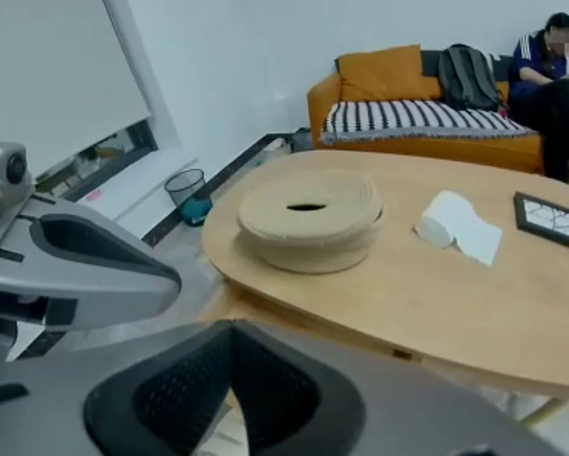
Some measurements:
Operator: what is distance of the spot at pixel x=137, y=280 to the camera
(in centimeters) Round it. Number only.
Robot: 9
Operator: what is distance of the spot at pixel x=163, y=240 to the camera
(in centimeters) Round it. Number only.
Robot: 118
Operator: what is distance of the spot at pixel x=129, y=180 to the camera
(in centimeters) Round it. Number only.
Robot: 103
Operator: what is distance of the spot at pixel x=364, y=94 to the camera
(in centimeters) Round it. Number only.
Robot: 127
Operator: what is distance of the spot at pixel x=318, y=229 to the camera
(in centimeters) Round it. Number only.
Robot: 30
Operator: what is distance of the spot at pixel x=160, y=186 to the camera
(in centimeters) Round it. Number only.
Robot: 109
